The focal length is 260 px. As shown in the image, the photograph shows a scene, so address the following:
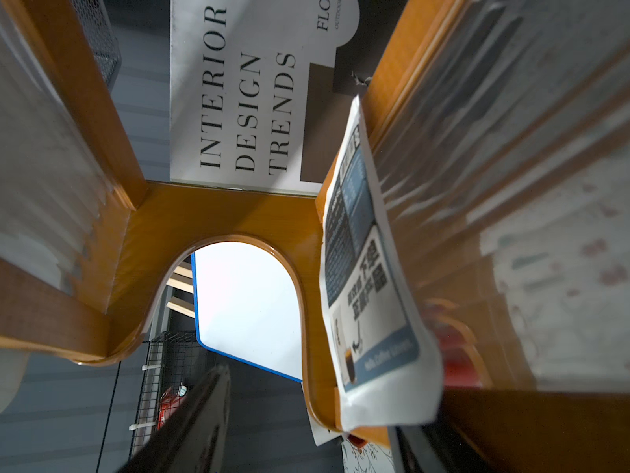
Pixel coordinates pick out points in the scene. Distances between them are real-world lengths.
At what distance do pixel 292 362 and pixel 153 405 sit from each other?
30.5 cm

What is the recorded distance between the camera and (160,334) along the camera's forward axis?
0.541 meters

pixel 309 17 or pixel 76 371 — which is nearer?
pixel 309 17

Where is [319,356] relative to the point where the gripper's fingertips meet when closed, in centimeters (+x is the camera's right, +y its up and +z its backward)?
(0.4, -2.1, -7.1)

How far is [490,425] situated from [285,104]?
7.84 inches

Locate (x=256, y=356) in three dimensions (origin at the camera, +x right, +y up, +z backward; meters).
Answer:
(-0.093, -0.175, -0.417)

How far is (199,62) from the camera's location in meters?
0.178

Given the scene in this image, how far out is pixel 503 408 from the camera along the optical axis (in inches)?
2.45

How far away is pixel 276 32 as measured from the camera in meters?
0.185

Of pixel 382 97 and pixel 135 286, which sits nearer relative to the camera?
pixel 382 97

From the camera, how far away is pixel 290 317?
358 mm

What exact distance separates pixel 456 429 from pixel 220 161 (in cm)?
19.1

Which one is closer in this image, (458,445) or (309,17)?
(458,445)

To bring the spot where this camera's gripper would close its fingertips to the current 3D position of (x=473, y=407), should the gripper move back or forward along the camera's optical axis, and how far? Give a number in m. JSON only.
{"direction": "back", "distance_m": 0.027}

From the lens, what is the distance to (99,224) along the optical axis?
0.136 meters

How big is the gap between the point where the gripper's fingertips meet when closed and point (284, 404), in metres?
0.553

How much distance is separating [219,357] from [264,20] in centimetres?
45.5

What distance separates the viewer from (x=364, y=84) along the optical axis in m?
0.210

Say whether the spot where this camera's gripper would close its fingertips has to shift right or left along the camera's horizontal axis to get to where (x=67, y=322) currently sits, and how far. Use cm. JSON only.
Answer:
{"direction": "left", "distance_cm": 9.9}

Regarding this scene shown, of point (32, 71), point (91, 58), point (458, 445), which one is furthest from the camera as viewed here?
point (91, 58)

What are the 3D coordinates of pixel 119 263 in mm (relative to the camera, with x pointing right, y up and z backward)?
(-116, -15, -154)

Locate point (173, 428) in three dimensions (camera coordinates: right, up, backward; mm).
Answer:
(-34, -43, -63)

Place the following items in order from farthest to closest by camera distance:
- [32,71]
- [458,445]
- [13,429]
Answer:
[13,429] → [32,71] → [458,445]

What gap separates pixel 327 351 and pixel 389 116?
131 mm

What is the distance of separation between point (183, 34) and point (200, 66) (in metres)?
0.020

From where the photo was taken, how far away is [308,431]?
22.02 inches

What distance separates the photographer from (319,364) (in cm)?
16.5
